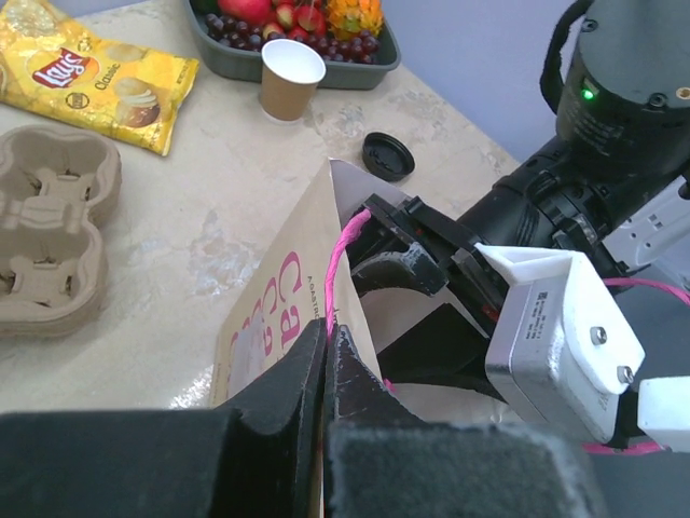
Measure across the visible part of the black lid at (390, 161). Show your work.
True size ≈ 8.7 cm
Edge pixels: (366, 137), (405, 176)
Size in pixels = sqrt((405 - 366)^2 + (176 - 137)^2) = 55 px
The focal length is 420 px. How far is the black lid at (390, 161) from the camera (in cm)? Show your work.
Depth = focal length * true size / size in pixels = 420 * 8.7 / 55 = 66.4 cm
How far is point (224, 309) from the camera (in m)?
0.47
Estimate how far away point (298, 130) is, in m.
0.64
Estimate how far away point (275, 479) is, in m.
0.05
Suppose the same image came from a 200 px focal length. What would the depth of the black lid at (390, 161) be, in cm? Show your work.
Depth = focal length * true size / size in pixels = 200 * 8.7 / 55 = 31.6 cm
